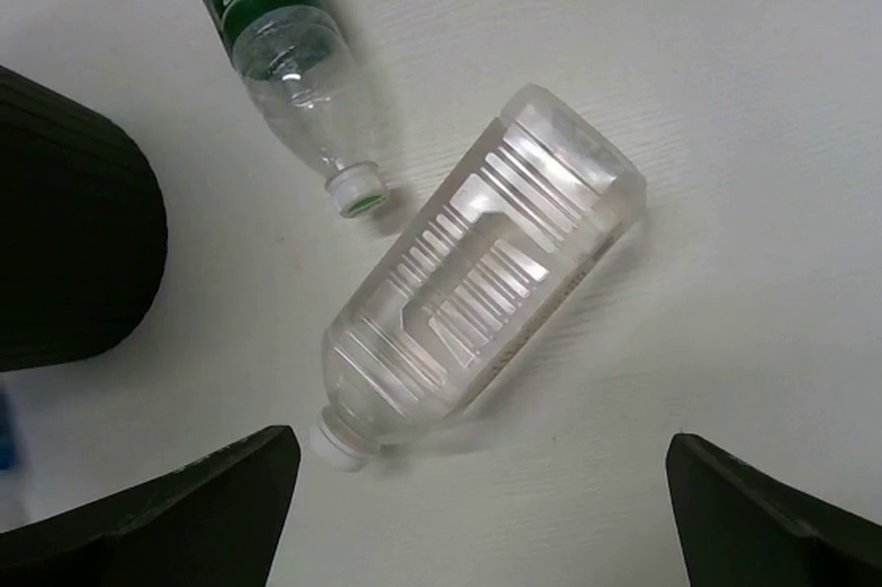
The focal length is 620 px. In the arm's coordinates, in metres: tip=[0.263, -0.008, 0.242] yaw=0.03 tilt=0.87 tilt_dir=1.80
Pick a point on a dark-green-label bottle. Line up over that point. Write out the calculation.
Dark-green-label bottle: pixel (292, 51)
Where the gripper would land: (585, 389)
Offset right in the picture ≈ -0.163 m
Offset up in the picture ≈ 0.193 m
Picture right, in the arm's axes = (cos(yaw), sin(yaw)) = (cos(0.03), sin(0.03)) = (1.000, 0.030)
Picture up, in the arm's axes = (-sin(yaw), cos(yaw)) = (-0.030, 1.000)
Move = offset right × picture right + offset up × picture up = -0.163 × (1.000, 0.030) + 0.193 × (-0.030, 1.000) = (-0.169, 0.188) m
Goal = tip + move = (0.263, -0.008) + (-0.169, 0.188) = (0.094, 0.180) m
Length of the move = √((-0.169)² + 0.188²) = 0.253 m
Lined up before moving (within 0.02 m)? 0.253 ≥ 0.02, so no
